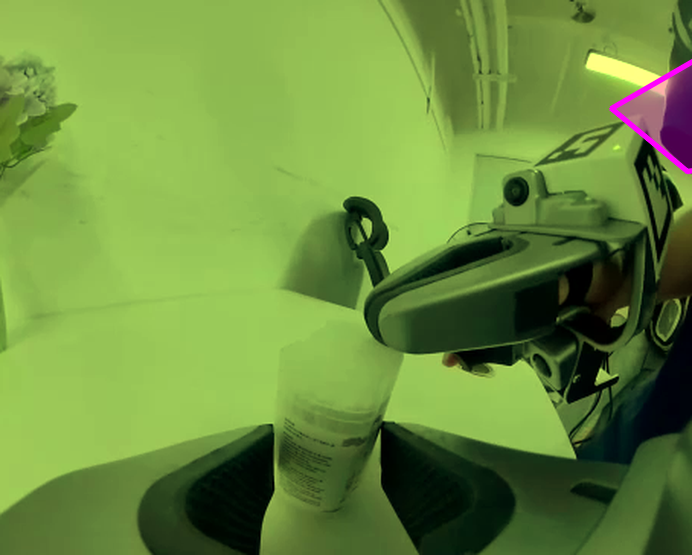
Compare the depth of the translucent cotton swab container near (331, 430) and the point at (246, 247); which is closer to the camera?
The translucent cotton swab container near (331, 430)

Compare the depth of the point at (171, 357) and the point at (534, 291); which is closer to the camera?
The point at (534, 291)

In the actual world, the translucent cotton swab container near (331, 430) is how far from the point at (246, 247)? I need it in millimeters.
529mm

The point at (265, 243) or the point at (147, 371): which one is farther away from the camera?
The point at (265, 243)

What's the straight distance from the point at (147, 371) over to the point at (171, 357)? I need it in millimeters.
33mm

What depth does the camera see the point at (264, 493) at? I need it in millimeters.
66mm

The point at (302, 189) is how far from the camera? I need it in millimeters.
666mm

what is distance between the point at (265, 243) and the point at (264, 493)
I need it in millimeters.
572mm

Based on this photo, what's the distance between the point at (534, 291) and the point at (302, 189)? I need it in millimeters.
680mm

